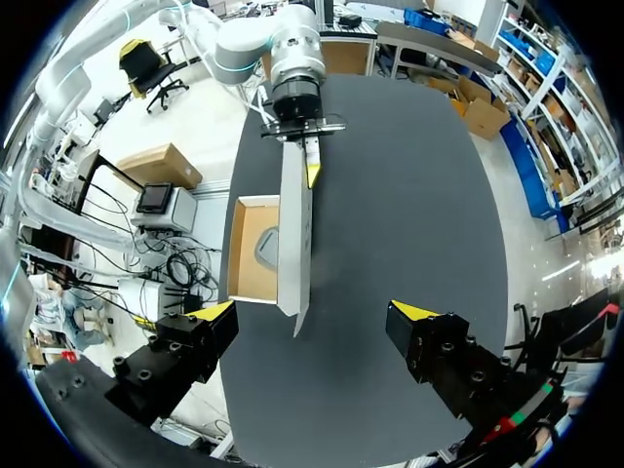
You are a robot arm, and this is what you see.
is the lid @ (294,235) nearer to camera compared to the point at (260,171)
Yes
depth check: the point at (348,367) vs the point at (445,157), which is farther
The point at (445,157)
Camera-to-point at (143,204) range? Report lengths in cm. A rough figure will do.
91 cm
How far does the camera sit from the point at (272,290)? Report lengths in cm. A rough figure will do.
37 cm
